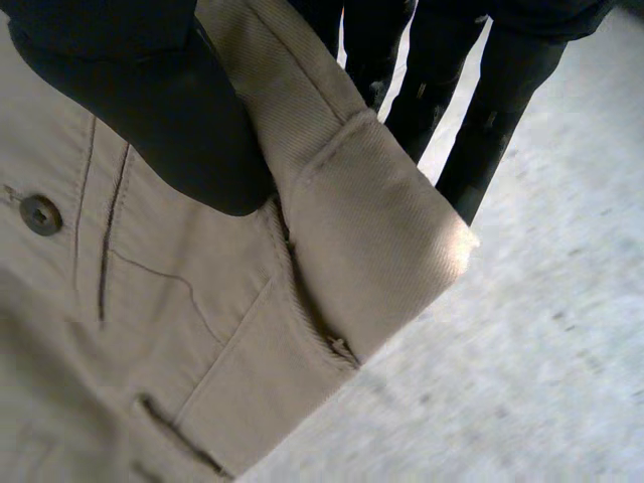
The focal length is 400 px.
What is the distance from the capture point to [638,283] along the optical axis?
586 mm

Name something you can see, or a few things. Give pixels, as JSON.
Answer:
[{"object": "tan garment", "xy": [202, 333]}]

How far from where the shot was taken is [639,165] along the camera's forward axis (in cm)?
62.2

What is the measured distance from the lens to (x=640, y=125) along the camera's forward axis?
636mm

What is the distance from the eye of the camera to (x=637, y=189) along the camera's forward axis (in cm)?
61.4
